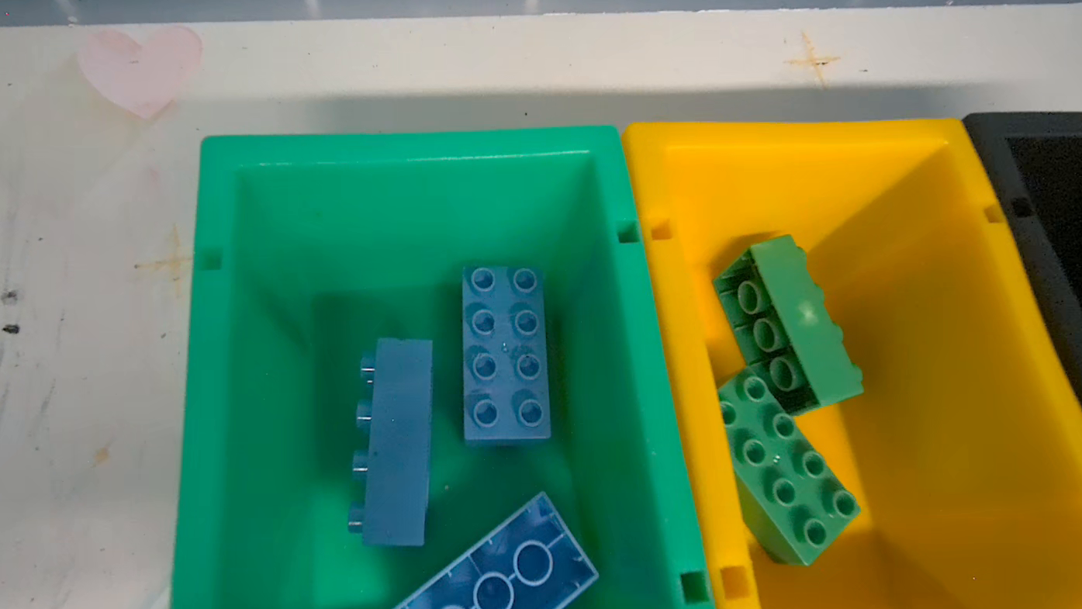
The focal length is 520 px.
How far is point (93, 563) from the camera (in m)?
0.185
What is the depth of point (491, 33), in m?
0.265
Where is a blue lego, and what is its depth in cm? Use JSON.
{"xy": [502, 589], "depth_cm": 17.1}
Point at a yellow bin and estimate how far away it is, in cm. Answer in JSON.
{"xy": [989, 570], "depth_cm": 16.9}
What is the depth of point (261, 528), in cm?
14.2
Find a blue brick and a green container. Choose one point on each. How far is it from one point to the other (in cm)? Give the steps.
Blue brick: pixel (389, 466), depth ~ 16.7 cm
Green container: pixel (343, 227), depth ~ 17.2 cm
Offset in the image plane ~ 7.4 cm
Depth offset = 17.2 - 16.7 = 0.5 cm
Straight-line distance = sqrt(offset in the image plane**2 + depth offset**2) = sqrt(7.4**2 + 0.5**2) = 7.4 cm
